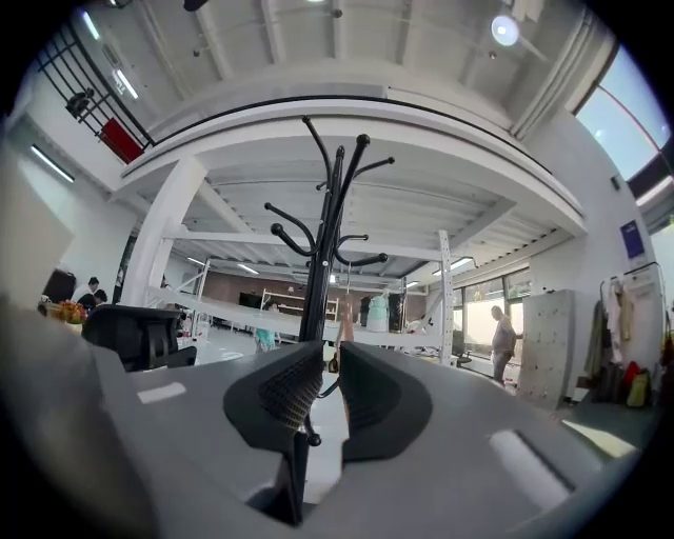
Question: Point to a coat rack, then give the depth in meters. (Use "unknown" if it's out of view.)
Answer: (325, 241), 0.34 metres

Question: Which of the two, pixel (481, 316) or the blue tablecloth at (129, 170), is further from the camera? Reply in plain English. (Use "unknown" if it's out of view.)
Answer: unknown

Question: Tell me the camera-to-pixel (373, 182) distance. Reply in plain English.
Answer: The estimated depth of pixel (373, 182) from the camera is 1.59 metres.

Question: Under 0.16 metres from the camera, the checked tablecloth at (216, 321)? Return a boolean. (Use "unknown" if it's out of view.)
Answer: unknown

